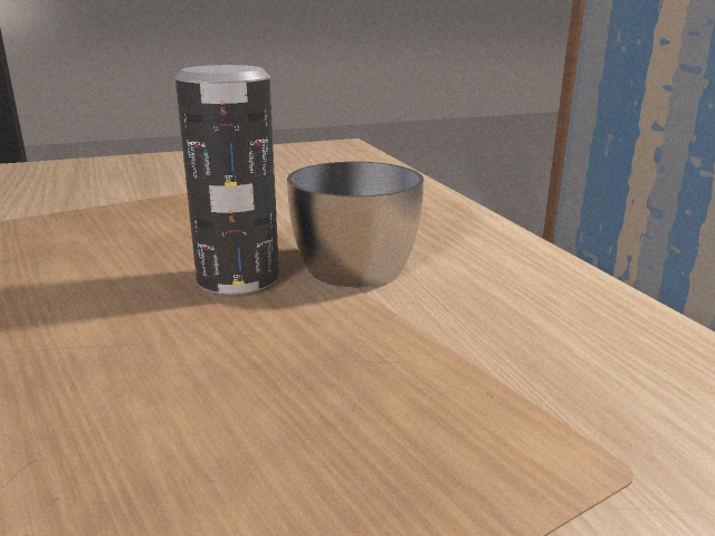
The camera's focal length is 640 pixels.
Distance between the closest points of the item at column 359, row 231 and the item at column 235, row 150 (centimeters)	0.9
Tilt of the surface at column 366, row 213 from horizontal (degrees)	88
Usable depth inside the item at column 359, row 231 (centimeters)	6.1
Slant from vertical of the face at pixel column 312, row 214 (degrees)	2
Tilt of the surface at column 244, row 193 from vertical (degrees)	0
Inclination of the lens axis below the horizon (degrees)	23
